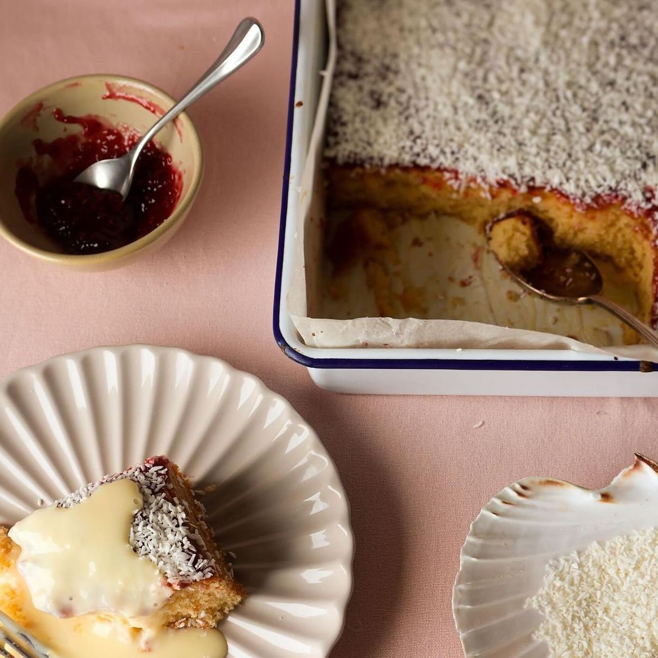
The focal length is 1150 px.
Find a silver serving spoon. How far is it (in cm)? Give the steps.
Position in the image: (208, 80)
Edges: (96, 187), (261, 27)
Apparent span = sqrt((261 - 96)**2 + (187 - 27)**2) = 230 px
True span ~ 10.5 cm
Depth = focal length * true span / apparent span = 1150 * 10.5 / 230 = 52.5 cm
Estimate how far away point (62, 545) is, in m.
0.428
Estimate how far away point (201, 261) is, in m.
0.539
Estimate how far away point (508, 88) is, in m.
0.545
